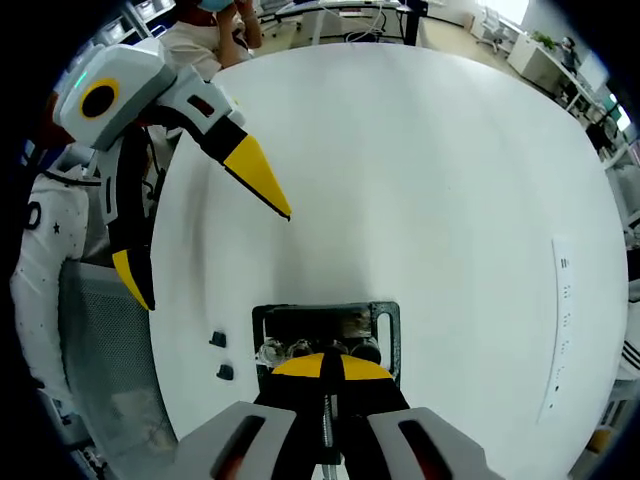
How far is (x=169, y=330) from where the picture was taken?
201mm

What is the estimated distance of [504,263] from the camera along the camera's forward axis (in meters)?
0.179

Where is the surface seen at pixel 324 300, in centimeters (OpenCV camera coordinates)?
(-0.5, 4.3, 19.2)

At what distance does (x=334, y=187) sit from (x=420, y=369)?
20.4cm

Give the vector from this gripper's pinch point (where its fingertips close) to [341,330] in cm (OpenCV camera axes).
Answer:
(0.4, -0.8, 1.8)

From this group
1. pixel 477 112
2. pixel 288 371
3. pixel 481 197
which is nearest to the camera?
pixel 288 371

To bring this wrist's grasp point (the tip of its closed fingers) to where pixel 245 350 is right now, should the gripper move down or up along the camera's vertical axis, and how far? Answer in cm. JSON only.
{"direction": "down", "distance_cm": 3.7}

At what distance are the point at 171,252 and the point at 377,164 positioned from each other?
27.7 cm

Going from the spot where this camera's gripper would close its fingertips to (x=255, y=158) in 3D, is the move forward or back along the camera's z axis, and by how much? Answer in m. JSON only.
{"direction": "back", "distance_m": 0.029}

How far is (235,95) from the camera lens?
10.66 inches

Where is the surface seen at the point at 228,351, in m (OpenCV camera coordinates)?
(-0.109, 0.104, 0.191)

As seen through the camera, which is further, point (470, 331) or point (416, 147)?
point (416, 147)

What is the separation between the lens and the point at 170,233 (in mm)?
227

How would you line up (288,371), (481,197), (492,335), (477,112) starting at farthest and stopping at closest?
(477,112)
(481,197)
(492,335)
(288,371)

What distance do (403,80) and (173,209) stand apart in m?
0.404

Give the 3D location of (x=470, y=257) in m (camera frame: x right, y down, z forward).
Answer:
(0.145, 0.003, 0.185)

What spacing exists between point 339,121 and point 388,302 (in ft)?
0.728

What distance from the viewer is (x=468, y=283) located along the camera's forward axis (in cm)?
18.1

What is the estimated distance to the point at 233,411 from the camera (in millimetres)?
50

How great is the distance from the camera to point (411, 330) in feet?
0.588

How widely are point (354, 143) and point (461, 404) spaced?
32.3cm

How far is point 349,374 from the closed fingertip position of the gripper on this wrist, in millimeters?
40

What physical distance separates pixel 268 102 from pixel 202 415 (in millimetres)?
454

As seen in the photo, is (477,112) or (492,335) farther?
(477,112)

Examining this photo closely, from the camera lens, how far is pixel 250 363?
0.187 meters

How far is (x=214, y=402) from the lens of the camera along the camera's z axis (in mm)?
180
